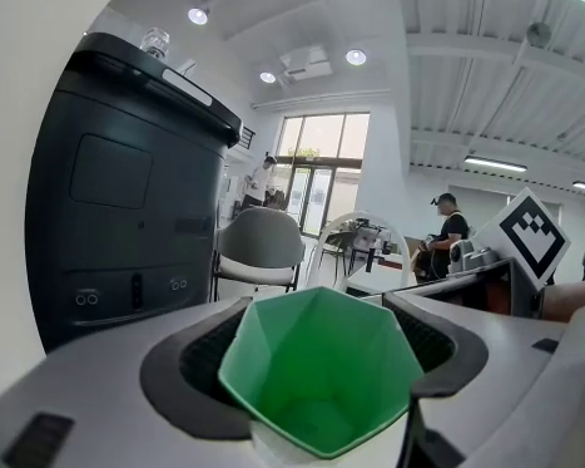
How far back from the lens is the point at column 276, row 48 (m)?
Maybe 3.716 m.

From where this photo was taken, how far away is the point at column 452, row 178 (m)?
Roughly 3.514 m from the viewpoint.

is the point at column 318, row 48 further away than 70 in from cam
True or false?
true

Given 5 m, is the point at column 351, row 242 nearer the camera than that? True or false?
true

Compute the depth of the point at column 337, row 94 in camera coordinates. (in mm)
That's 4322 mm.

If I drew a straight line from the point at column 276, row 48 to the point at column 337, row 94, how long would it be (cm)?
220.0 cm

